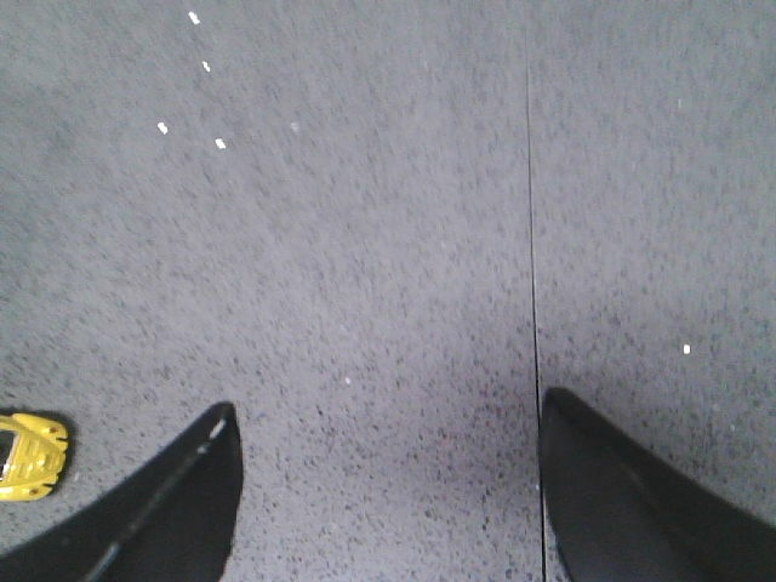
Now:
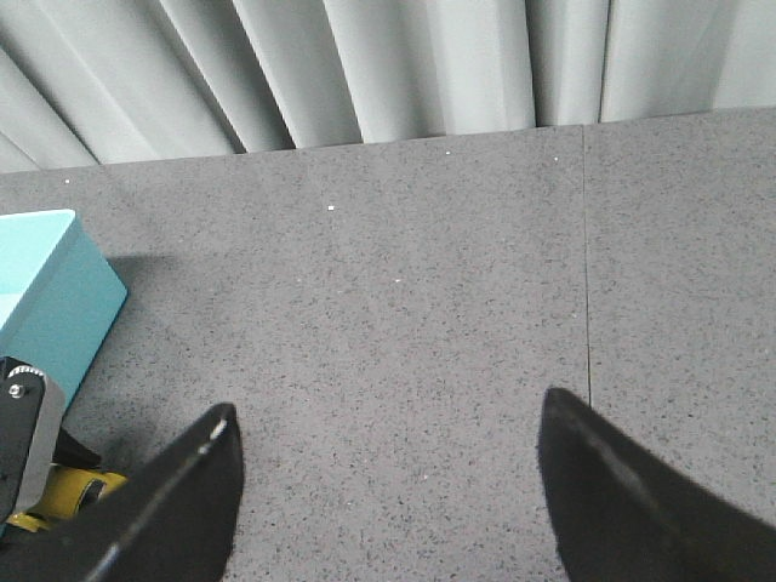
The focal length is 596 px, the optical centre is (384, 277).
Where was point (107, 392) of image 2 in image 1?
out of view
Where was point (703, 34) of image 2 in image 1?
out of view
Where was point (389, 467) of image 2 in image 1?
[304, 371]
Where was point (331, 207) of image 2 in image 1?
[200, 24]
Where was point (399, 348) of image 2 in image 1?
[306, 222]
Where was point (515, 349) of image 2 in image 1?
[447, 219]
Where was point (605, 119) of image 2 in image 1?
out of view
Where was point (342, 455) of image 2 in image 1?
[246, 359]
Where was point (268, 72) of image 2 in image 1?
out of view
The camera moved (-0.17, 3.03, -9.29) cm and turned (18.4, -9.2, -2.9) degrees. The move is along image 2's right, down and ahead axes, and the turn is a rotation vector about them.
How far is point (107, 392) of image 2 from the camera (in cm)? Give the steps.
Same point in image 1: out of view, so can't triangulate
Depth ≈ 50.6 cm
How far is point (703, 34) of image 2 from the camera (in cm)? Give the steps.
Same point in image 1: out of view, so can't triangulate
Depth ≈ 53.2 cm
